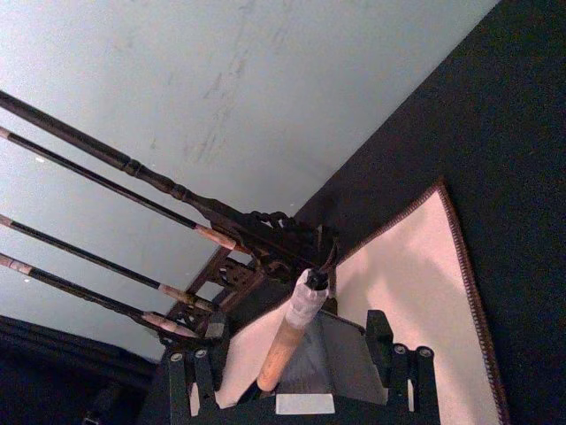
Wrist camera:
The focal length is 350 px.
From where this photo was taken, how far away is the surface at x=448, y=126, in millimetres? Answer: 281 mm
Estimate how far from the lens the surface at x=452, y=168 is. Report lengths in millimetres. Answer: 256 mm
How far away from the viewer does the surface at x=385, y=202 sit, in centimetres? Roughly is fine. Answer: 32 cm
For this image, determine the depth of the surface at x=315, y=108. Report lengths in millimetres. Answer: 396 mm
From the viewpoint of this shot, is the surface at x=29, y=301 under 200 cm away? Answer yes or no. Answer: yes
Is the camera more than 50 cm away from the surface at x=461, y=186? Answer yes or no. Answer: no
